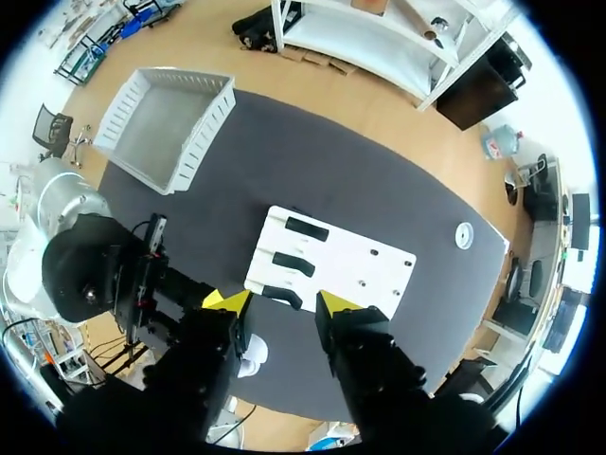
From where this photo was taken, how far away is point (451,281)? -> 33.6 centimetres
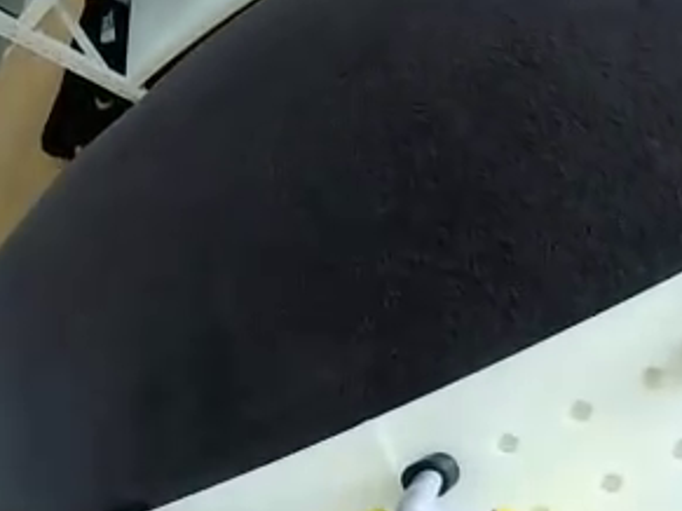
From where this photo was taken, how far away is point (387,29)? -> 16.9 centimetres
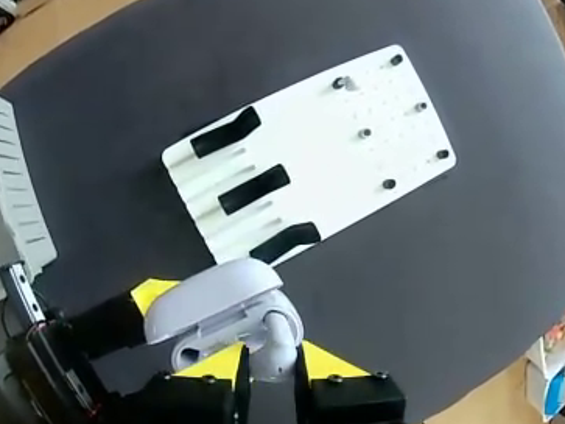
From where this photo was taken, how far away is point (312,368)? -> 9.9 centimetres
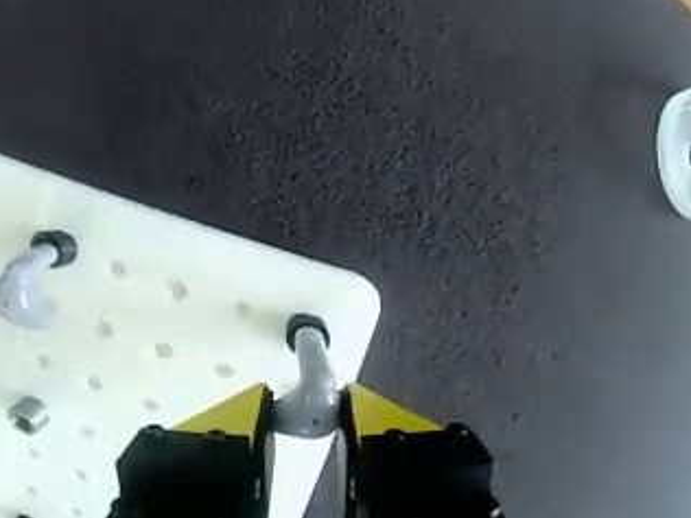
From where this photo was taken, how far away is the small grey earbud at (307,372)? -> 11.6 centimetres
